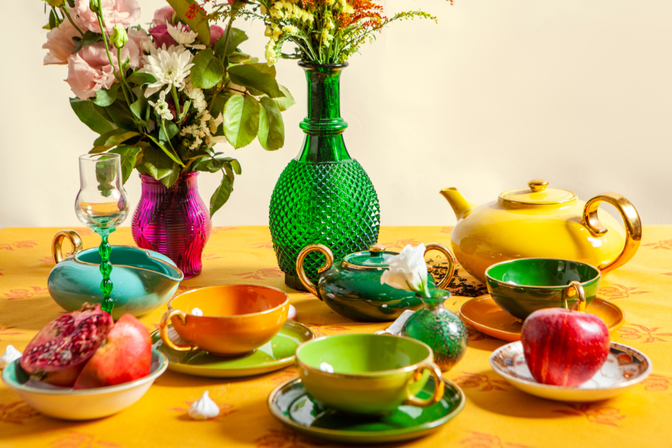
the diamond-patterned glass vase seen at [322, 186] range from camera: 107.1 centimetres
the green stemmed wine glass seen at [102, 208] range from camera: 93.9 centimetres
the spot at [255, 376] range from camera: 86.0 centimetres
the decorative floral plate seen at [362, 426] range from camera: 74.6 centimetres
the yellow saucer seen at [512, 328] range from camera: 93.8 centimetres
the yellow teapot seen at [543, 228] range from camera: 104.1 centimetres
